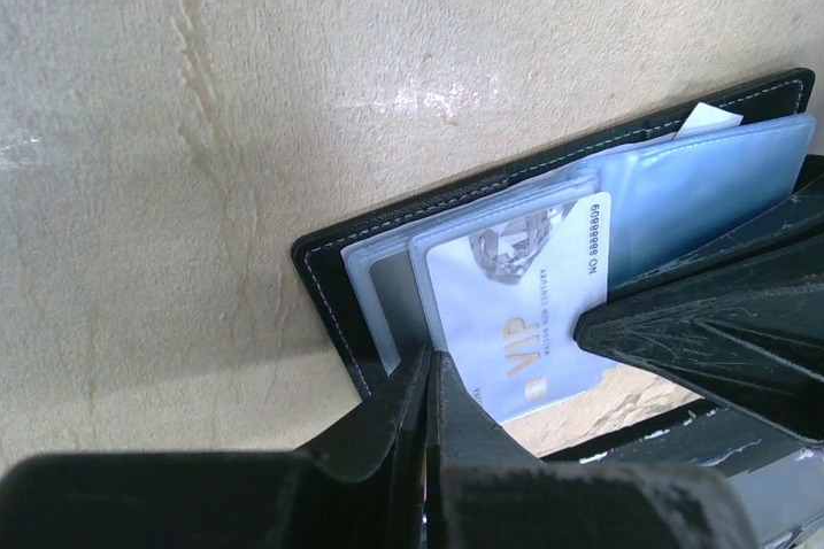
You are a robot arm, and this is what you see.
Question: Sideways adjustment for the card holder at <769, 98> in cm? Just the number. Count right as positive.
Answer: 10.2

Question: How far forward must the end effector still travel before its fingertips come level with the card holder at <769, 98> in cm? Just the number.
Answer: 5.6

